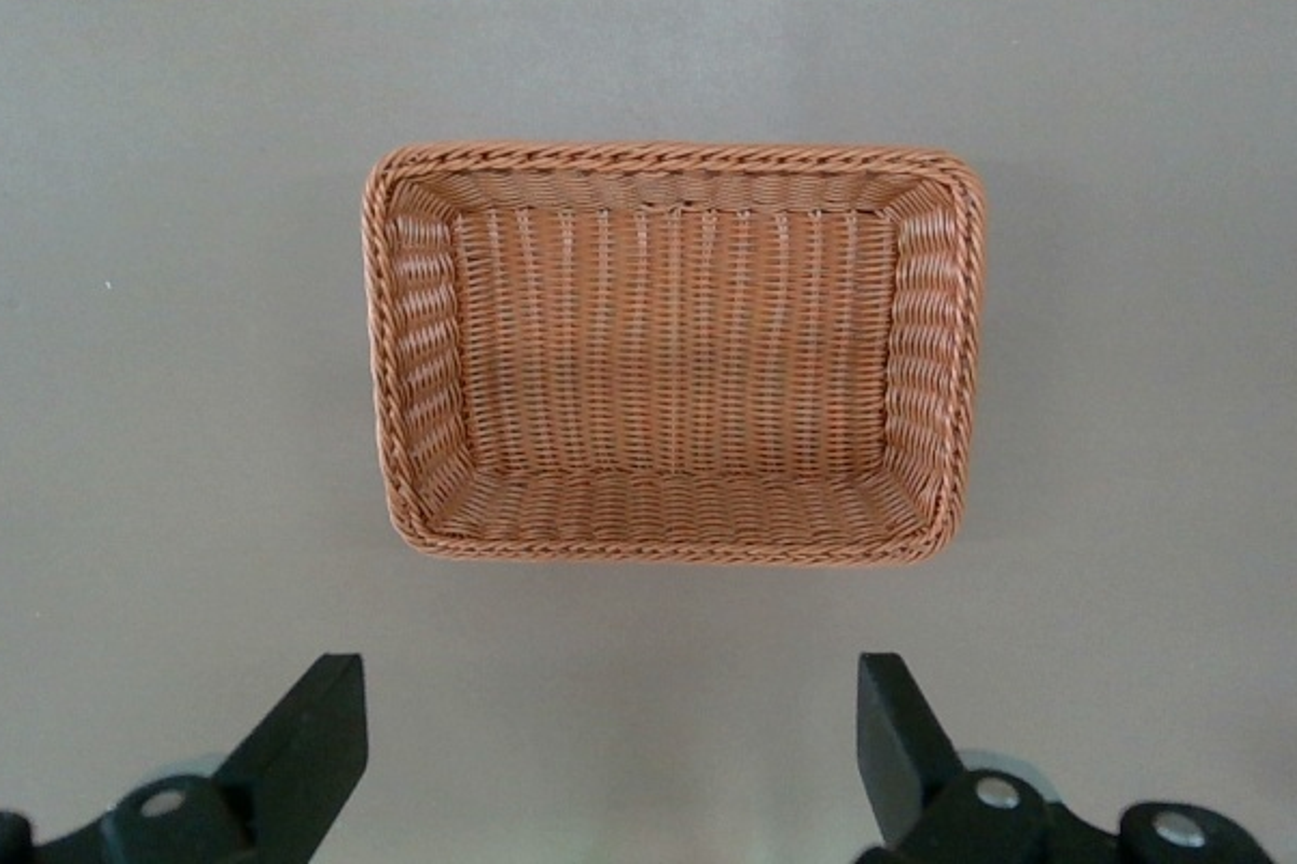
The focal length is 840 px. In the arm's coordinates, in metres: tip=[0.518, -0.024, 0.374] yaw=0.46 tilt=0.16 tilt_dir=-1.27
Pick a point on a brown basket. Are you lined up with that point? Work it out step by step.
Brown basket: pixel (651, 347)
Spot straight below the gripper: (664, 308)
Offset right in the picture: about -0.008 m
Offset up in the picture: about -0.025 m
Picture right, in the arm's axes = (cos(yaw), sin(yaw)) = (cos(0.46), sin(0.46)) = (0.896, 0.444)
Picture up, in the arm's axes = (-sin(yaw), cos(yaw)) = (-0.444, 0.896)
Move = offset right * picture right + offset up * picture up = -0.008 * (0.896, 0.444) + (-0.025) * (-0.444, 0.896) = (0.004, -0.026) m
Target = tip + move = (0.518, -0.024) + (0.004, -0.026) = (0.522, -0.050) m
Distance to move = sqrt(0.004^2 + (-0.026)^2) = 0.026 m
Lined up (within 0.02 m)? 0.026 >= 0.02, so no
